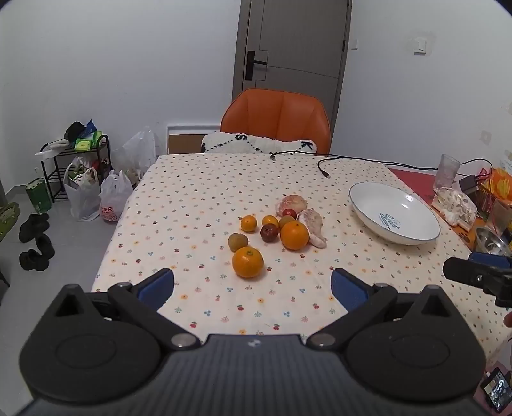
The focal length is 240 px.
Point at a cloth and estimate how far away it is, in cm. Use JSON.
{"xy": [216, 142], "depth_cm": 94.7}
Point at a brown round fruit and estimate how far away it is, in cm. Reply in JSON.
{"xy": [269, 231], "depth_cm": 34.9}
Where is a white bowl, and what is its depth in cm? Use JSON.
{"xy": [392, 212], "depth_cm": 45.7}
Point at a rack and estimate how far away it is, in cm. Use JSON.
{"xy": [59, 195], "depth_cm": 164.3}
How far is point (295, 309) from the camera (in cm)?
26.2
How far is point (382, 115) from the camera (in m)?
1.28
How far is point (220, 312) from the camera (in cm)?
25.0
